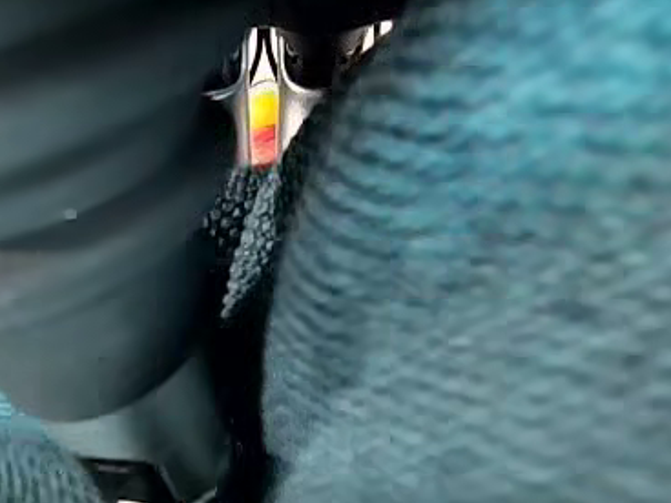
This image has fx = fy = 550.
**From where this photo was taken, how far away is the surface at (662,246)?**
roughly 5.6 centimeters

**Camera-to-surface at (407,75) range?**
roughly 6.6 centimeters

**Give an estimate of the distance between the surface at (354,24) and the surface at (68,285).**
roughly 5.7 centimeters

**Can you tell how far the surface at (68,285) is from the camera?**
roughly 6.0 centimeters

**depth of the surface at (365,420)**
roughly 7.3 centimeters

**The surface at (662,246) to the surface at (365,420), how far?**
roughly 3.8 centimeters

